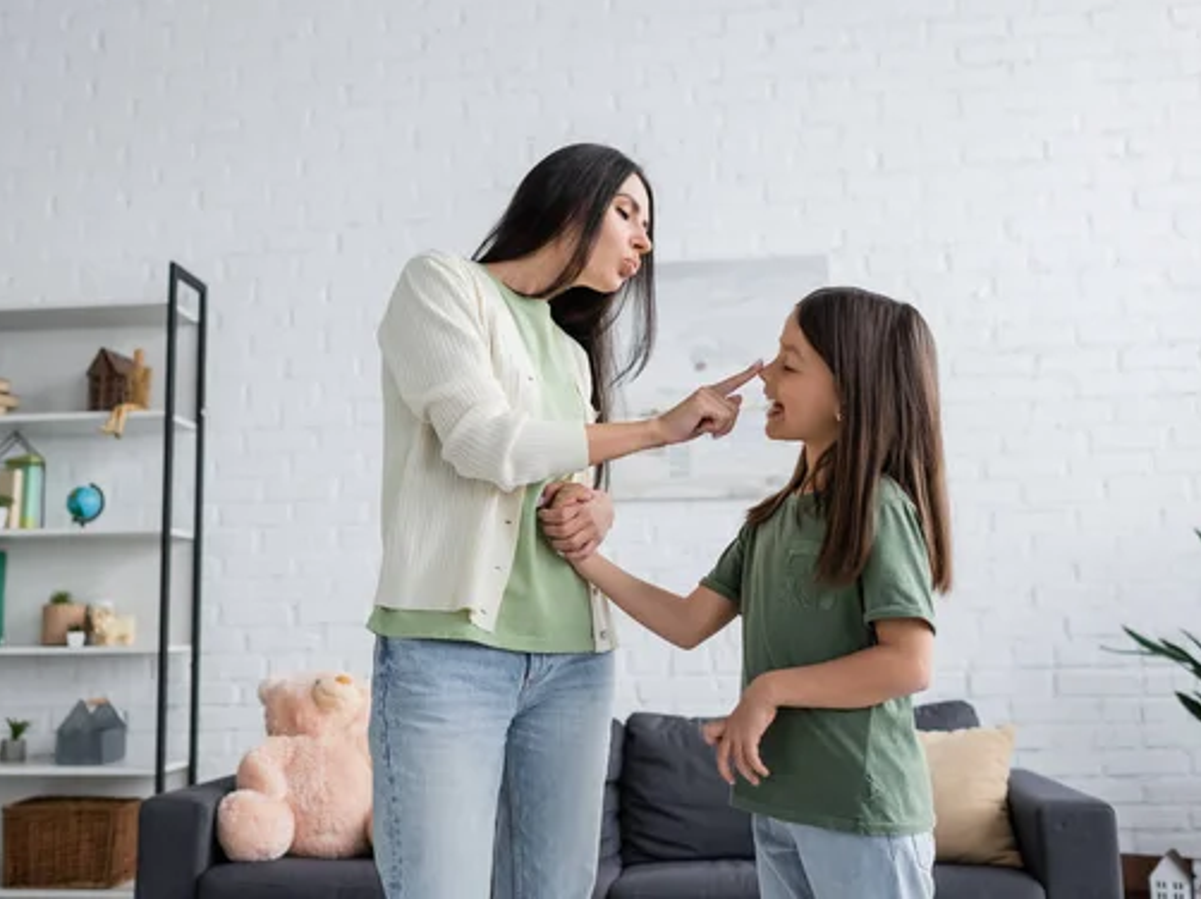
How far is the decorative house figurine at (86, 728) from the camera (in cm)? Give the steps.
Opposite edges: (55, 732), (127, 732)
Actual span ≈ 19.4 cm
Span in the image = 127 - 55 = 72 px
Focal length ≈ 1320 px
Distance = focal length × actual span / span in the image = 1320 × 19.4 / 72 = 355.7 cm
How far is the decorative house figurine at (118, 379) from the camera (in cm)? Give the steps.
Opposite edges: (86, 378), (150, 378)
Actual span ≈ 18.3 cm
Span in the image = 150 - 86 = 64 px
Distance = focal length × actual span / span in the image = 1320 × 18.3 / 64 = 377.4 cm
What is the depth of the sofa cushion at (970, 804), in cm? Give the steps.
Opposite edges: (970, 728), (970, 864)
Actual span ≈ 29.3 cm
Span in the image = 864 - 728 = 136 px
Distance = focal length × actual span / span in the image = 1320 × 29.3 / 136 = 284.4 cm
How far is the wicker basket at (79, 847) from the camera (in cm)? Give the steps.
Opposite edges: (2, 841), (137, 841)
Actual span ≈ 36.0 cm
Span in the image = 137 - 2 = 135 px
Distance = focal length × actual span / span in the image = 1320 × 36.0 / 135 = 352.0 cm
